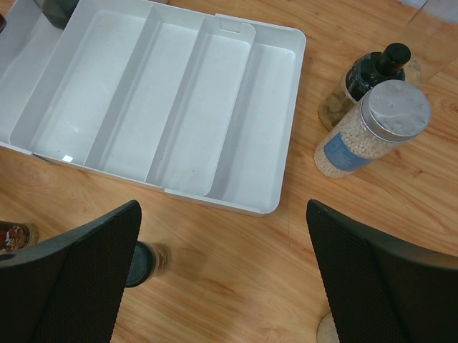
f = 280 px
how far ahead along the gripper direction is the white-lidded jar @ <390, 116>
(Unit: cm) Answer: 11.1 centimeters
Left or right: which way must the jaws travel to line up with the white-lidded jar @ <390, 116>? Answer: right
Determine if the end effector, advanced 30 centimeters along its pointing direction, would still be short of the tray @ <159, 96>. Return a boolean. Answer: false
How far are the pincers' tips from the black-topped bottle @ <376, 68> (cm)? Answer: 24.8 centimeters
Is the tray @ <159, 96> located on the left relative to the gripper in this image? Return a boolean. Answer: true
